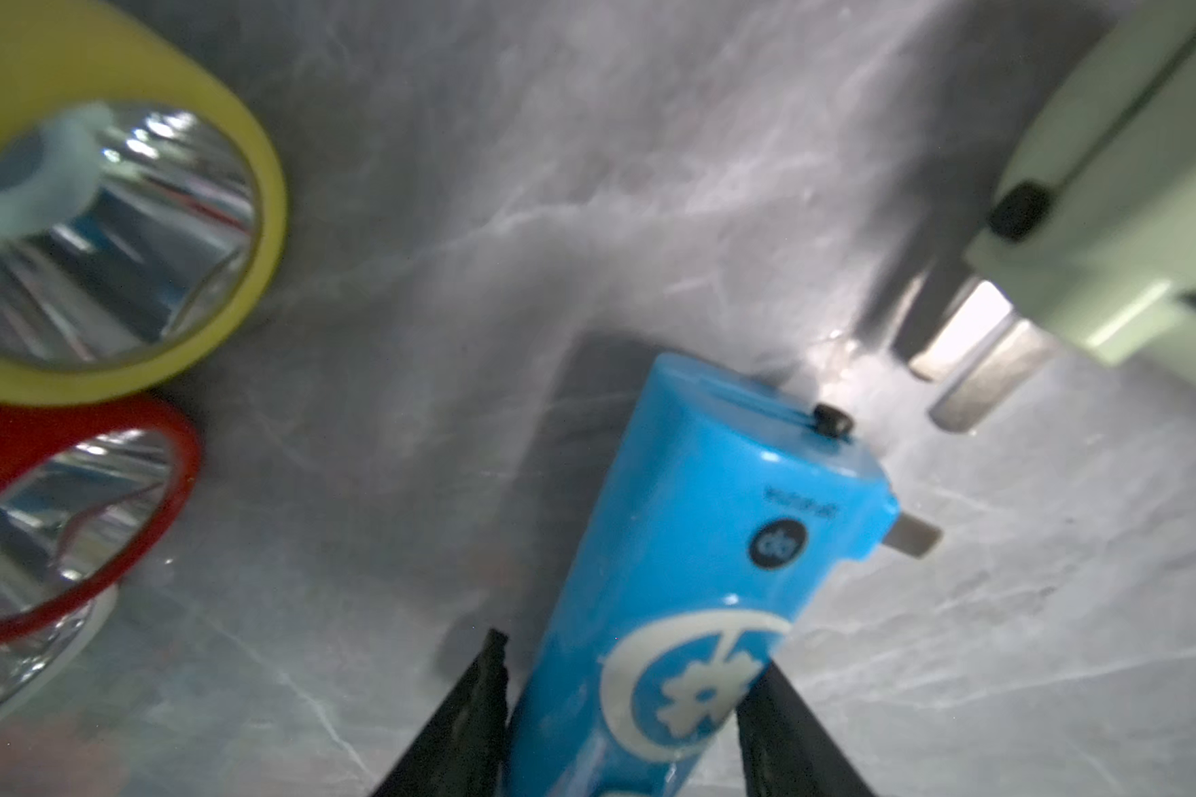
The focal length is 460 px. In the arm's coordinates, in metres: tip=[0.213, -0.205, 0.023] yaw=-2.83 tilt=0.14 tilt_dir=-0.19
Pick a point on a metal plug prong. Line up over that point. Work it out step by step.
Metal plug prong: pixel (914, 538)
Where the gripper would land: (631, 667)
Offset right in the image ≈ 0.056 m
Offset up in the image ≈ 0.026 m
Image right, in the arm's axes = (cos(yaw), sin(yaw)) = (cos(-2.83), sin(-2.83)) = (-0.952, -0.307)
Image up, in the arm's axes = (-sin(yaw), cos(yaw)) = (0.307, -0.952)
Move = offset right × image right + offset up × image up = 0.056 × (-0.952, -0.307) + 0.026 × (0.307, -0.952) = (-0.045, -0.042) m
Target = tip + move = (0.213, -0.205) + (-0.045, -0.042) = (0.168, -0.247) m
Distance to move = √((-0.045)² + (-0.042)²) = 0.062 m
Lined up already (within 0.02 m)? 0.062 ≥ 0.02, so no
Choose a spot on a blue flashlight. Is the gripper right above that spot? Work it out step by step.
Blue flashlight: pixel (678, 565)
Where the gripper would land: (631, 667)
Offset right in the image ≈ 0.009 m
Offset up in the image ≈ 0.041 m
Image right, in the arm's axes = (cos(yaw), sin(yaw)) = (cos(-2.83), sin(-2.83)) = (-0.952, -0.307)
Image up, in the arm's axes = (-sin(yaw), cos(yaw)) = (0.307, -0.952)
Move = offset right × image right + offset up × image up = 0.009 × (-0.952, -0.307) + 0.041 × (0.307, -0.952) = (0.004, -0.042) m
Target = tip + move = (0.213, -0.205) + (0.004, -0.042) = (0.217, -0.247) m
Distance to move = √(0.004² + (-0.042)²) = 0.042 m
Lined up (within 0.02 m)? 0.042 ≥ 0.02, so no
